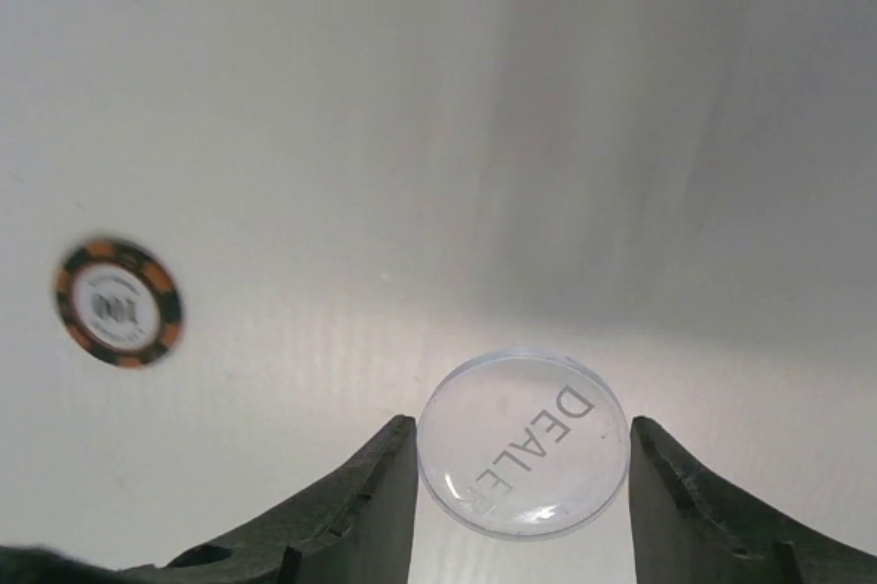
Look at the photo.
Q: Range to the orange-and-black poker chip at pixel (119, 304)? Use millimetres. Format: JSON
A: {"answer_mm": 195}
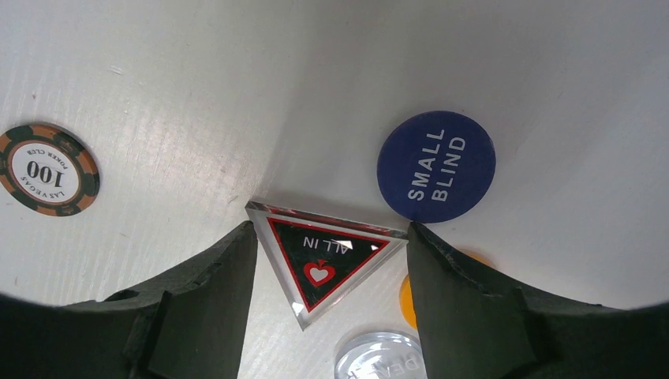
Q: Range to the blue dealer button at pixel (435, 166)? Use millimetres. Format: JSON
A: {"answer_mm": 137}
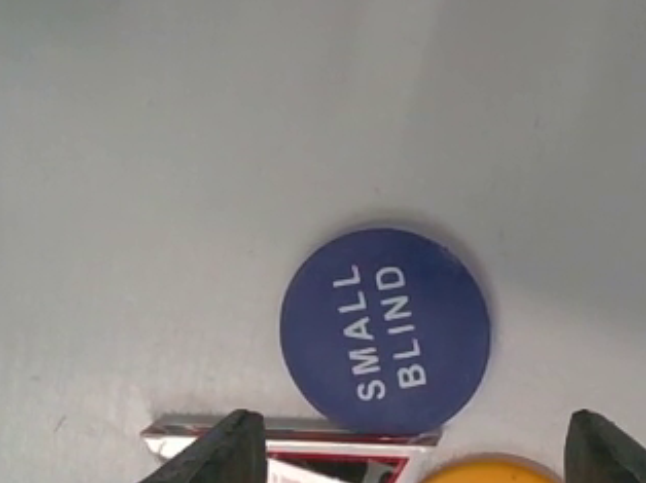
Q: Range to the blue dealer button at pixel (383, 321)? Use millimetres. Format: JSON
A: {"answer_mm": 197}
